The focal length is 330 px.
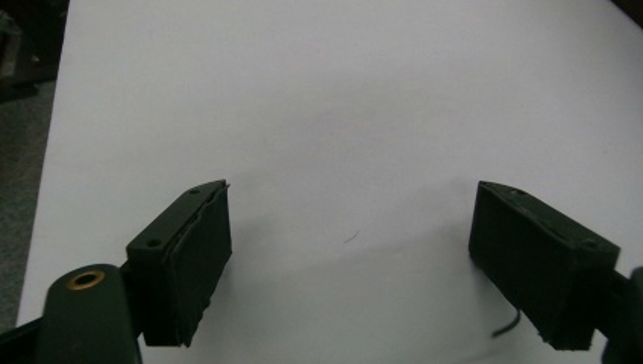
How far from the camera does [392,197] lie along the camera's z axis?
11.2cm

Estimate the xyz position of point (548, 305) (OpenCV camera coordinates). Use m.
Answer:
(0.044, 0.024, 0.063)

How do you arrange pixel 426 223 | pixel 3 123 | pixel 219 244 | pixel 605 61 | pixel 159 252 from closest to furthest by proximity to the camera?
pixel 159 252
pixel 219 244
pixel 426 223
pixel 605 61
pixel 3 123

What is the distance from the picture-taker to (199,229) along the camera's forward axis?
0.241ft

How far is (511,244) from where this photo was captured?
0.074 meters

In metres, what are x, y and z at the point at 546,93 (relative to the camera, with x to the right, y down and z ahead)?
(0.087, -0.035, 0.127)

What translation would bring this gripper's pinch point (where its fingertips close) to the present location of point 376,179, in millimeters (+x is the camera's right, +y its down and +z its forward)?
(10, -8, 2)

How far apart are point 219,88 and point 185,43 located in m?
0.034

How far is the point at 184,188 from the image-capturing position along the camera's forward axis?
0.119m

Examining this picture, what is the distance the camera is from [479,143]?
0.391 feet

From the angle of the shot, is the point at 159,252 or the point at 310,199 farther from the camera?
the point at 310,199

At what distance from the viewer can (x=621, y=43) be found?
13.6cm

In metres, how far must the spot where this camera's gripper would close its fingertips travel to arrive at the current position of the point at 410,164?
0.026

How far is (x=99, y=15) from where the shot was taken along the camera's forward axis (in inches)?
6.41

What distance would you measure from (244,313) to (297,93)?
0.278 feet

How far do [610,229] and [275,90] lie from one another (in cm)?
12.7

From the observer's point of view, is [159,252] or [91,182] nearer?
[159,252]

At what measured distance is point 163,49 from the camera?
0.492 feet

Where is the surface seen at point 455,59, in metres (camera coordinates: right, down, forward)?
(0.056, -0.051, 0.137)

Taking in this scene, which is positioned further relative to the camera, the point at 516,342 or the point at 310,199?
the point at 310,199

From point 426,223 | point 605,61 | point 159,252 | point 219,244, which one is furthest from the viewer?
point 605,61

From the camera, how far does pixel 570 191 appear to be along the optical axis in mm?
109

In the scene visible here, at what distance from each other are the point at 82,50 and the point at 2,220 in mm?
873

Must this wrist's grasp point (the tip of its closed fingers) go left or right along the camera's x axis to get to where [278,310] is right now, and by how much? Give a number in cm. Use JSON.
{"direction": "left", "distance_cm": 2.3}

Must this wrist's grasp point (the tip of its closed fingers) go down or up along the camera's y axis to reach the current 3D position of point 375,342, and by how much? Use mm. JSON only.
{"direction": "down", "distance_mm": 38}

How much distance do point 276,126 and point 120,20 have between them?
0.345ft

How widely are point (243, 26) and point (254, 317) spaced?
0.127 m
